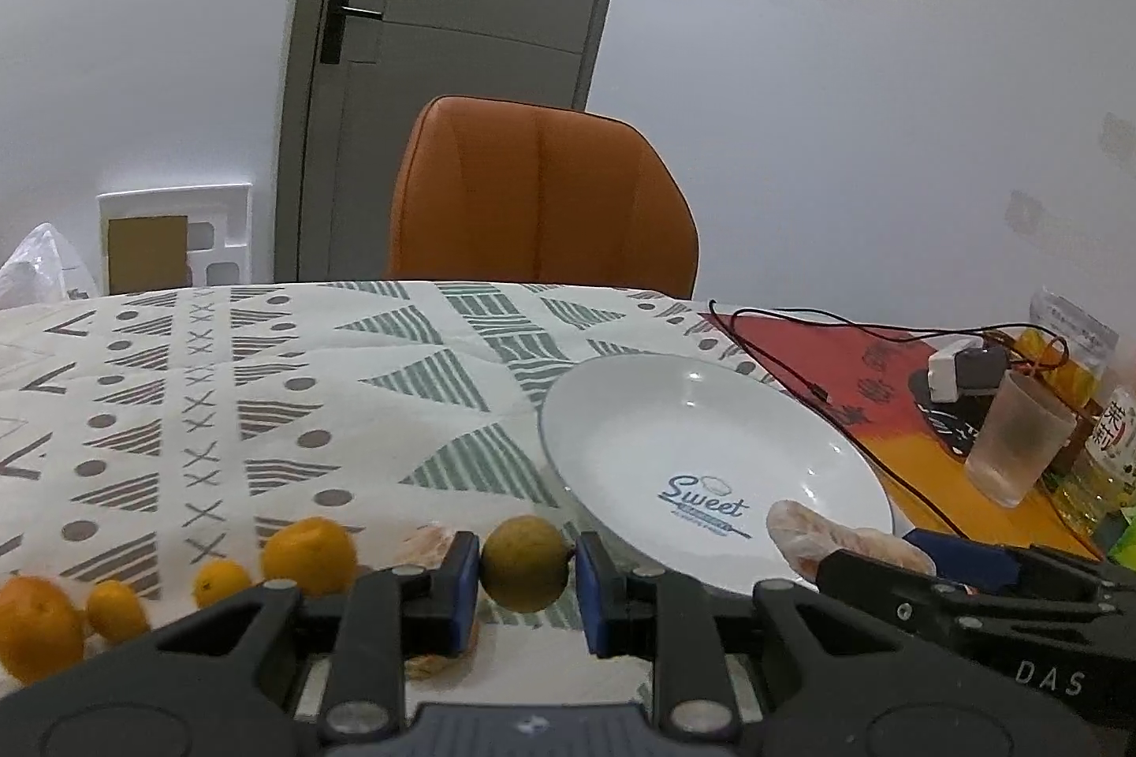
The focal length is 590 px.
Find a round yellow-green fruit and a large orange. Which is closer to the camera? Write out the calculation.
Round yellow-green fruit: pixel (526, 550), depth ≈ 13.2 cm
Large orange: pixel (311, 550), depth ≈ 20.1 cm
Depths: 13.2 < 20.1
Closer to the camera: round yellow-green fruit
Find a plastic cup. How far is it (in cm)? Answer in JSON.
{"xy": [1029, 423], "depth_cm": 35.5}
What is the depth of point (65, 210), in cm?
117.9
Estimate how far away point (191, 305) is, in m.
0.398
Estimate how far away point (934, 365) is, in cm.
53.5
